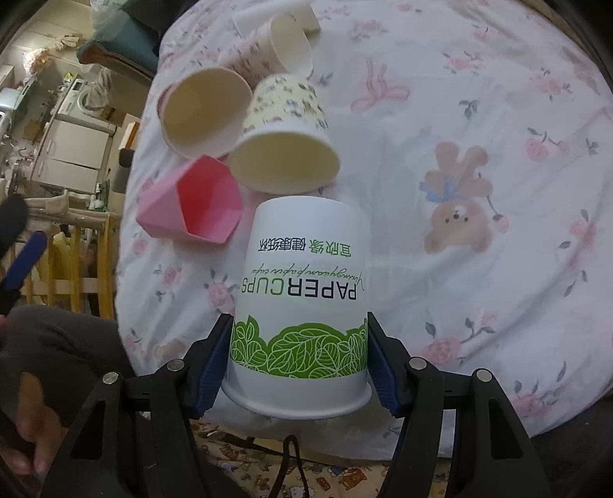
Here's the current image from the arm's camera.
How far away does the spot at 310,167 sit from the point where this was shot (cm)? About 14.6 centimeters.
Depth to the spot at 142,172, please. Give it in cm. About 24.8 centimeters.
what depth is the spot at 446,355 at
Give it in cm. About 10.1 centimeters.
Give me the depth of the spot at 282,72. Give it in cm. About 16.0 centimeters.
